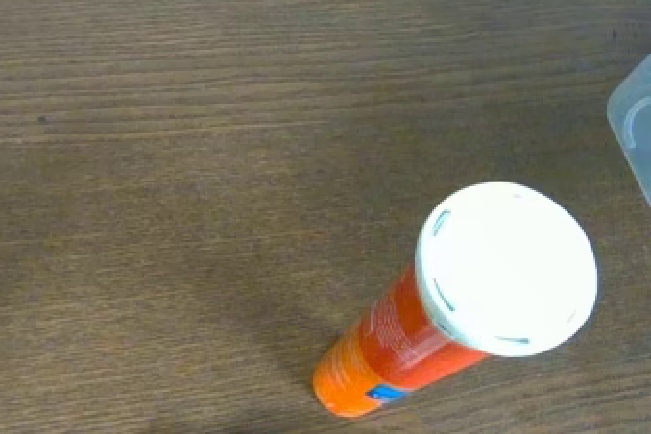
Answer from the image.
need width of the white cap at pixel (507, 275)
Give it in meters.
0.034 m
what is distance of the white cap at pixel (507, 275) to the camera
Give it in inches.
4.6 in
